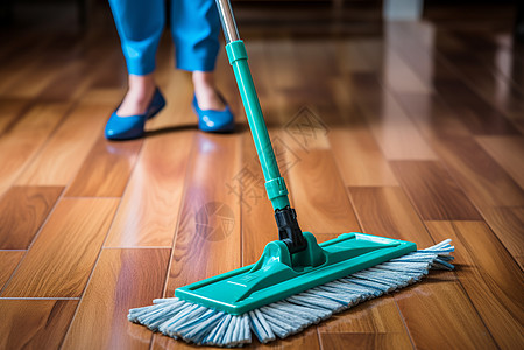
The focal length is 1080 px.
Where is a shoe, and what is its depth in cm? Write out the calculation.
Location: (133, 121)
Opposite edges: (106, 138), (164, 99)
Apparent span = √((164 − 106)² + (138 − 99)²) = 70 px
Physical span ≈ 16.1 cm
Depth = focal length × physical span ÷ apparent span = 1080 × 16.1 ÷ 70 = 248.4 cm
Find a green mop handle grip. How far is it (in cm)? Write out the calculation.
Location: (257, 125)
Opposite edges: (233, 41), (282, 208)
Apparent span = √((282 − 233)² + (208 − 41)²) = 174 px
Physical span ≈ 27.3 cm
Depth = focal length × physical span ÷ apparent span = 1080 × 27.3 ÷ 174 = 169.4 cm
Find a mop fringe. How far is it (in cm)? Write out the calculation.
Location: (289, 307)
Opposite edges: (128, 319), (452, 265)
Apparent span = √((452 − 128)² + (319 − 265)²) = 328 px
Physical span ≈ 47.0 cm
Depth = focal length × physical span ÷ apparent span = 1080 × 47.0 ÷ 328 = 154.8 cm
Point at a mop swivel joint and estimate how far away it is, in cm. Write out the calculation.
Location: (290, 230)
Opposite edges: (281, 209), (298, 251)
Apparent span = √((298 − 281)² + (251 − 209)²) = 45 px
Physical span ≈ 6.9 cm
Depth = focal length × physical span ÷ apparent span = 1080 × 6.9 ÷ 45 = 165.6 cm
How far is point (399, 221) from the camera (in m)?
1.94
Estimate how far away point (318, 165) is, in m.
2.29
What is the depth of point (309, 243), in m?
1.63
